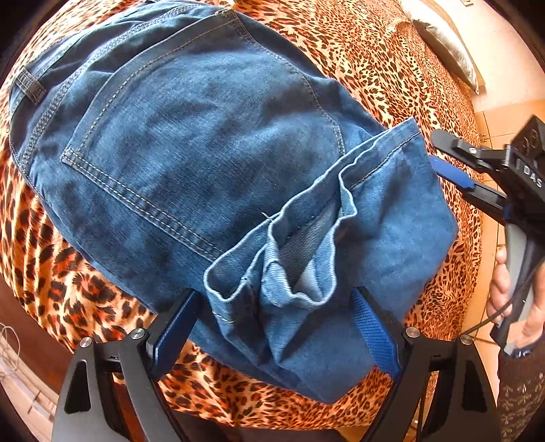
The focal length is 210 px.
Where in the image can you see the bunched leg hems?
(289, 258)

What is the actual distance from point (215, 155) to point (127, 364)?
0.096m

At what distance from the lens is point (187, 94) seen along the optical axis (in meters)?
0.087

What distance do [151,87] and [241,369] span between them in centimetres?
17.4

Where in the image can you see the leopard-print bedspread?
(384, 58)

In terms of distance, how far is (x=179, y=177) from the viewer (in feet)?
0.297

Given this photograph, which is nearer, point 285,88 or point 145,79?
point 145,79

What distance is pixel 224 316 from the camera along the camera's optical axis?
8.6cm

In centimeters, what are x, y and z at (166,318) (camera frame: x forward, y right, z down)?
(7.3, -4.4, 3.6)

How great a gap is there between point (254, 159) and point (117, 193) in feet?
0.237

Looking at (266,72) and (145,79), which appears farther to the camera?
(266,72)

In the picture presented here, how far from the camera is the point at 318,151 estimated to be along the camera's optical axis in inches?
4.91

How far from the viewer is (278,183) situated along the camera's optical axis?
111 mm

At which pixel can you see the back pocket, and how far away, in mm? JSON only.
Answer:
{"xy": [204, 143], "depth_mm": 93}

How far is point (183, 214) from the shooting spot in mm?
93

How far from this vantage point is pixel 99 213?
77 mm

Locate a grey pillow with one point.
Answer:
(446,44)

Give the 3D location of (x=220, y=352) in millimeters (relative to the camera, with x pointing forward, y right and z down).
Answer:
(105, -31, 72)

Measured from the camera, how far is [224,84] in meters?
0.097
